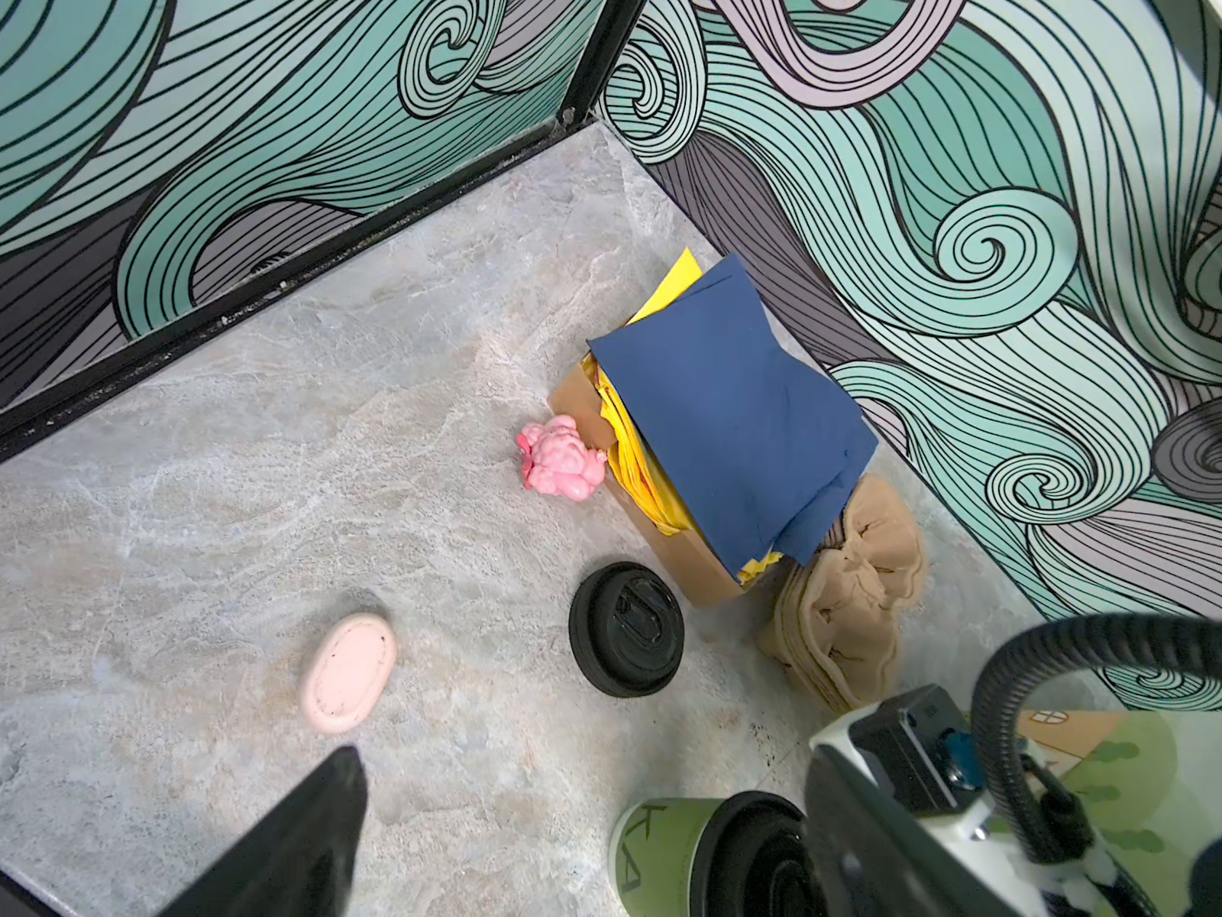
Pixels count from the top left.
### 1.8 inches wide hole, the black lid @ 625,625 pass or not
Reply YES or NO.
NO

